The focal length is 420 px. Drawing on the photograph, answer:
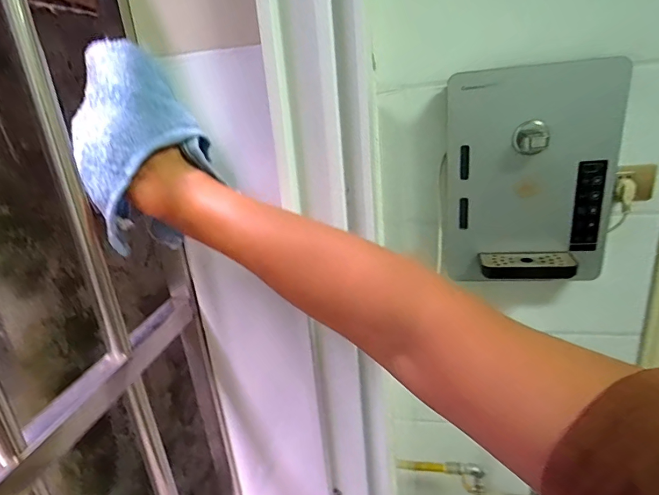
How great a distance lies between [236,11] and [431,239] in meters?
0.652

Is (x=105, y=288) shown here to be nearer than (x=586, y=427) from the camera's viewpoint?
No

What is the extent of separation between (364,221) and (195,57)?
0.669 feet

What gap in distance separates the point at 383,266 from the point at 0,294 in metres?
0.897

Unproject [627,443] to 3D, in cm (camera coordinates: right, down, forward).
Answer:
(12.6, 8.3, 17.8)

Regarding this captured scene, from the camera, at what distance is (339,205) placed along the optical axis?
35.9 cm

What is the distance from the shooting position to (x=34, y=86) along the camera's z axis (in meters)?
0.285

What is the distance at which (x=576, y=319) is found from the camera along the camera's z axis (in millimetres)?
988

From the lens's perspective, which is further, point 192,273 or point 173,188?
point 192,273

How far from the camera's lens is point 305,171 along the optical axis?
0.367 m

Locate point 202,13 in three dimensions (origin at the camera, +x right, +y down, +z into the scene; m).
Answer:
(-0.109, -0.202, 0.363)

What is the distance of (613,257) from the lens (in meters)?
0.865

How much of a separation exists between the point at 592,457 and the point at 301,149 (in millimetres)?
286

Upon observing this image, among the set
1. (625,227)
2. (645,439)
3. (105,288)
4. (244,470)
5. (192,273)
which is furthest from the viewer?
(625,227)

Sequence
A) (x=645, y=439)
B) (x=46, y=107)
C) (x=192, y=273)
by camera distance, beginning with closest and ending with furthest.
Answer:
(x=645, y=439), (x=46, y=107), (x=192, y=273)

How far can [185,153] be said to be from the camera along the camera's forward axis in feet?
1.190

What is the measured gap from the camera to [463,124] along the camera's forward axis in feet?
2.683

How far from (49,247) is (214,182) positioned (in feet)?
2.612

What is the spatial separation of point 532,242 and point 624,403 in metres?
0.757

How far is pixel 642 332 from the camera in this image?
0.950m

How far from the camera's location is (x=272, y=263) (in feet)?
1.022

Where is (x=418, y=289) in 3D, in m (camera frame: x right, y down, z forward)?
(0.057, 0.027, 0.268)
